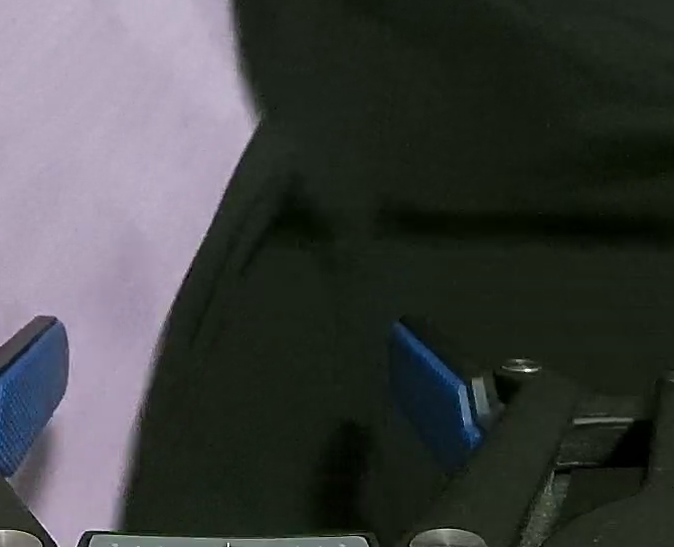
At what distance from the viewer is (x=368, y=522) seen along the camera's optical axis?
0.179 meters

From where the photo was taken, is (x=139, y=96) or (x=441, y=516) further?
(x=139, y=96)

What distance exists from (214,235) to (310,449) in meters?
0.066

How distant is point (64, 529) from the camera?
0.169m

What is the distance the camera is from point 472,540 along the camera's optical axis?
71 mm

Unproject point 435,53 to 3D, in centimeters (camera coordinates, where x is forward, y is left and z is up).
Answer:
(26.3, -3.7, 7.8)

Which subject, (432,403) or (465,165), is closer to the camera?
(432,403)

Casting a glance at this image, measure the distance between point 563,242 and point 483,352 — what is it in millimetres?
52

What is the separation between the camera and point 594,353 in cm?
21.8

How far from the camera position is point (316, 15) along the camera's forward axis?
266 mm

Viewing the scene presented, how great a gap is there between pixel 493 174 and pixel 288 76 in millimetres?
76

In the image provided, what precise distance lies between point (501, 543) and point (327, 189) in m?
0.162

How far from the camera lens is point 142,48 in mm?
253

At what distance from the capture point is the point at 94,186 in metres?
0.219

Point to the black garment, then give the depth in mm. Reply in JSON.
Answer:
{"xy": [574, 129], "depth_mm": 251}

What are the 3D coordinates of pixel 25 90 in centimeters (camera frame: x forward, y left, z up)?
(23.2, 10.4, 6.0)

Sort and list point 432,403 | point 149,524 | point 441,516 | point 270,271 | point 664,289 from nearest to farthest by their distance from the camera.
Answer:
1. point 441,516
2. point 432,403
3. point 149,524
4. point 270,271
5. point 664,289

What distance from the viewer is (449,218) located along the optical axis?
230 mm
